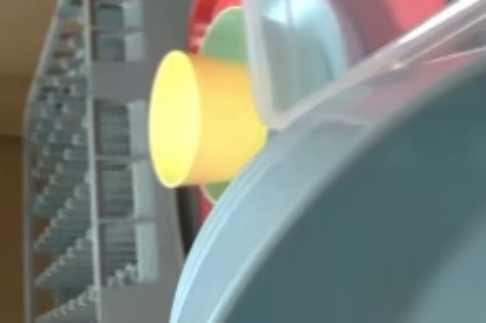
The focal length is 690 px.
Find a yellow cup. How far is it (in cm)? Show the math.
Location: (208, 131)
Opposite edges: (199, 57), (213, 181)
Apparent size = √((213 − 199)² + (181 − 57)²) = 125 px
Actual size ≈ 6.6 cm
Distance = focal length × actual size / apparent size = 690 × 6.6 / 125 = 36.4 cm
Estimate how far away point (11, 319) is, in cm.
116.2
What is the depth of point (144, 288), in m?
0.531
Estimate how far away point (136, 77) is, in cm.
57.5
